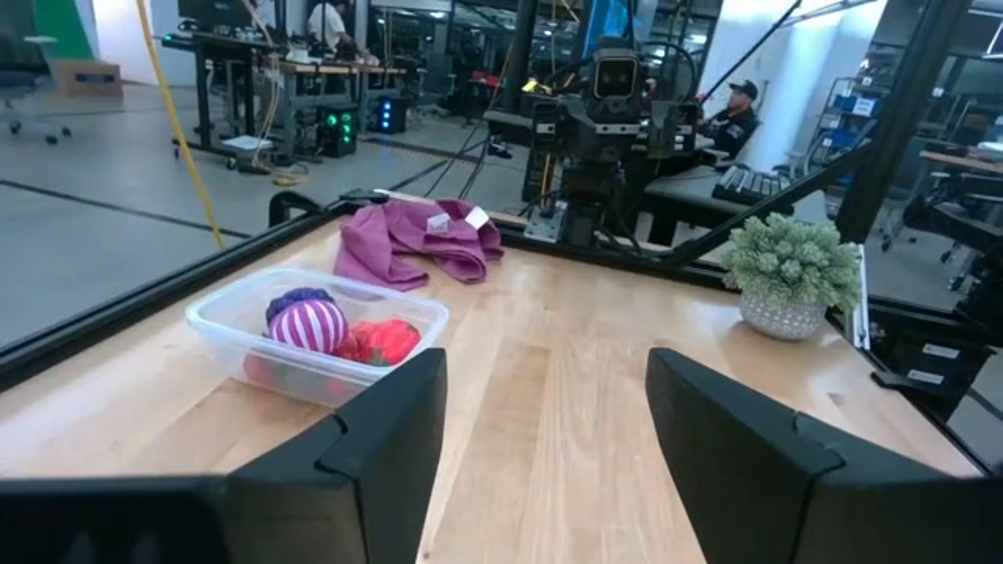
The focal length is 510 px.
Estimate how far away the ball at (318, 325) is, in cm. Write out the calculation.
Physical size: about 5.2 cm
Opposite edges: (275, 317), (348, 331)
Apparent size = sqrt((348 - 275)^2 + (331 - 317)^2) = 74 px
Distance = focal length * physical size / apparent size = 510 * 5.2 / 74 = 35.8 cm
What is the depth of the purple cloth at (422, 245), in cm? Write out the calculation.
Physical size: about 21.1 cm
Opposite edges: (342, 243), (501, 247)
Apparent size = sqrt((501 - 342)^2 + (247 - 243)^2) = 159 px
Distance = focal length * physical size / apparent size = 510 * 21.1 / 159 = 67.7 cm
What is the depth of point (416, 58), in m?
4.998
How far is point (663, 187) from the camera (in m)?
1.124
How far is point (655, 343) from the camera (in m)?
0.547
